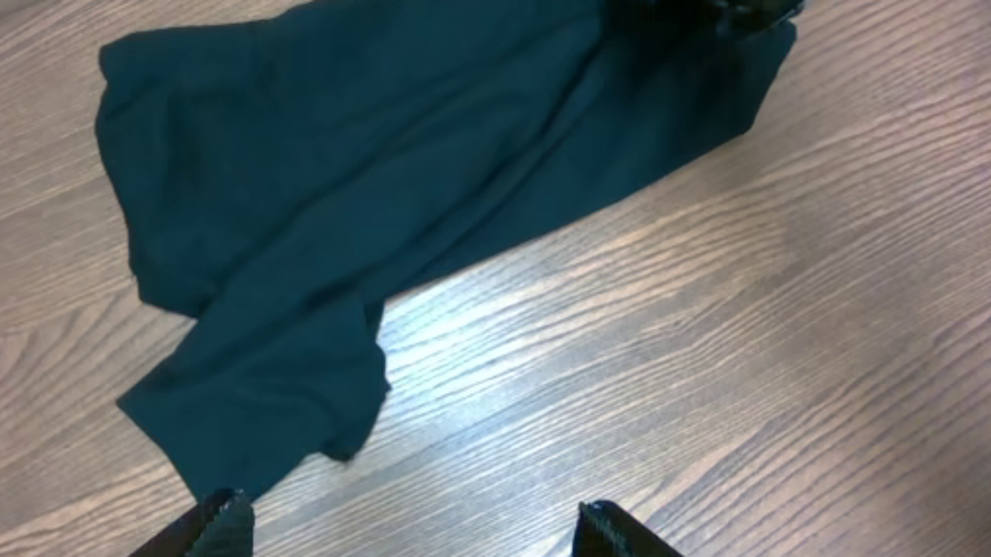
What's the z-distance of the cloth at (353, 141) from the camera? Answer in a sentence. It's about 47.8 cm away.
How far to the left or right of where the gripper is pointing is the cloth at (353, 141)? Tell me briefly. Roughly 5.0 cm left.
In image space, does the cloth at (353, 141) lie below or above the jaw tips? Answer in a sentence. The cloth at (353, 141) appears above the jaw tips in the photo.
